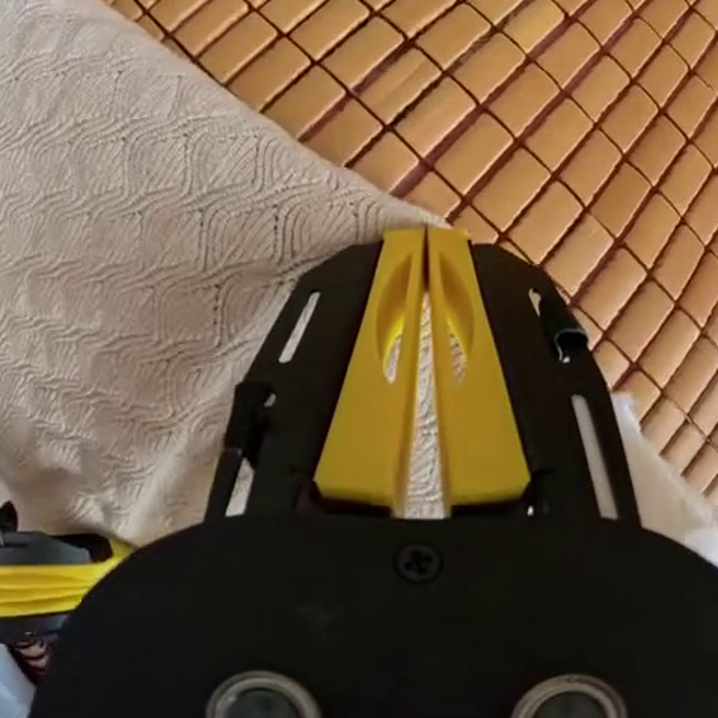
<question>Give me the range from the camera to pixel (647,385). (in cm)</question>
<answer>The distance from the camera to pixel (647,385) is 17.9 cm.</answer>
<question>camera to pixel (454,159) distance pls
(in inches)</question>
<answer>The camera sees pixel (454,159) at a depth of 6.5 in.</answer>
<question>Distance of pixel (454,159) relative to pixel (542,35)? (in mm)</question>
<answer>The segment joining pixel (542,35) and pixel (454,159) has a length of 84 mm.</answer>
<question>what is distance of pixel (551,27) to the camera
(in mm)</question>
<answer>Relative to the camera, pixel (551,27) sits at a depth of 149 mm.</answer>
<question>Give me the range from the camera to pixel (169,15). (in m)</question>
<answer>Pixel (169,15) appears at a camera distance of 0.160 m.</answer>
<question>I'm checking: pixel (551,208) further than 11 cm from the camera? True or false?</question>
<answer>True.</answer>
